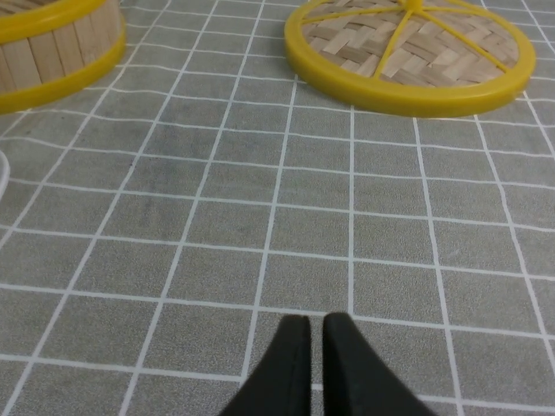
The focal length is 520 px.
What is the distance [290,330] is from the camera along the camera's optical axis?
10.5 centimetres

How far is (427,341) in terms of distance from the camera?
0.838 ft

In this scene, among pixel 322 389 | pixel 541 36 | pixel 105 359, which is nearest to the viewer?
pixel 322 389

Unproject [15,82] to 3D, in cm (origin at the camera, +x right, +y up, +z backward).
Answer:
(-19.1, 9.2, -39.4)

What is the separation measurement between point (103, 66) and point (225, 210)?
0.667 ft

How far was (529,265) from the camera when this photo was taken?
0.960 ft

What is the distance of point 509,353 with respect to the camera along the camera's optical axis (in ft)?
0.820

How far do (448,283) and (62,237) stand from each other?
21.9 cm

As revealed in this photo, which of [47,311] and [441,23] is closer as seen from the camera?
[47,311]

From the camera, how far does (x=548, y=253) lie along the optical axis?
0.300m

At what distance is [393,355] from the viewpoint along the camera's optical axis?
249 millimetres

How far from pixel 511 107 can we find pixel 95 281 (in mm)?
342

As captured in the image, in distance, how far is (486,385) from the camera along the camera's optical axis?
0.238 metres

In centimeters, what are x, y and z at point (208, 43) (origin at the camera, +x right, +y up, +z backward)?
(-6.4, 15.5, -50.1)

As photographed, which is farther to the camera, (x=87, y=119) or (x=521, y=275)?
(x=87, y=119)

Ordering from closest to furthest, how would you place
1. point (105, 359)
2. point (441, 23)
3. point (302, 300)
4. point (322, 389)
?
point (322, 389) < point (105, 359) < point (302, 300) < point (441, 23)

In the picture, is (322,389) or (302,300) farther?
(302,300)

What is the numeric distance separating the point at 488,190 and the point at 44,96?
0.333 m

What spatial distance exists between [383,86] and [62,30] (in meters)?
0.245

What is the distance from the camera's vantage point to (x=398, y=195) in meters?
0.338

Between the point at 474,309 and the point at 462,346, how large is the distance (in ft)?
0.083

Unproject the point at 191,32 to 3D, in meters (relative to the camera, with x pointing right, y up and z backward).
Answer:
(-0.083, 0.171, -0.518)

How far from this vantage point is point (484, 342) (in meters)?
0.254
